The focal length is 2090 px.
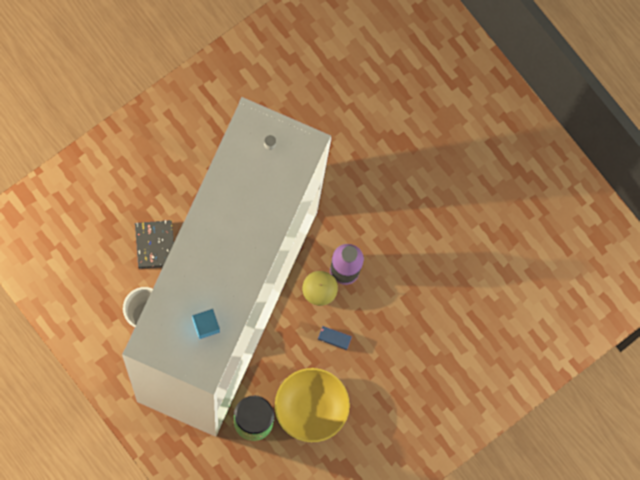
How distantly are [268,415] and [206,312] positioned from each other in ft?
1.755

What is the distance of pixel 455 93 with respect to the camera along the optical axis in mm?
4156

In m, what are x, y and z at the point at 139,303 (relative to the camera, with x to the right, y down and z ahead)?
(-0.348, 0.122, 4.030)

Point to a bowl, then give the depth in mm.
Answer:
(312, 405), 4010 mm

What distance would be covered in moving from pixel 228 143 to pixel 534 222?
2.754ft

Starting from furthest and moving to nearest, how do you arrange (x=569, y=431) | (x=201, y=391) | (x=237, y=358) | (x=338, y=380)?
(x=569, y=431)
(x=338, y=380)
(x=237, y=358)
(x=201, y=391)

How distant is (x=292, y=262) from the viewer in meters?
4.060

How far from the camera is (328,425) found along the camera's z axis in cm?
399.7

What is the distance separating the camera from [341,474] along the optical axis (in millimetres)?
3989

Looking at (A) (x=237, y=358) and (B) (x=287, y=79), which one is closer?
(A) (x=237, y=358)

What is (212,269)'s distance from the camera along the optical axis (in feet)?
11.364

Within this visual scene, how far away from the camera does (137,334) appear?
11.272 ft

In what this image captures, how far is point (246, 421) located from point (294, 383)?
15.6 cm

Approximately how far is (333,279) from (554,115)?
1.837 feet

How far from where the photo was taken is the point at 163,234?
4.043 m

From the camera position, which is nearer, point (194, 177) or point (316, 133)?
point (316, 133)

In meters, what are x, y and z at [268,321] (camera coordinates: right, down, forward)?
(-0.100, 0.157, 4.044)

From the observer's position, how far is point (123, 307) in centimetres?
395.1
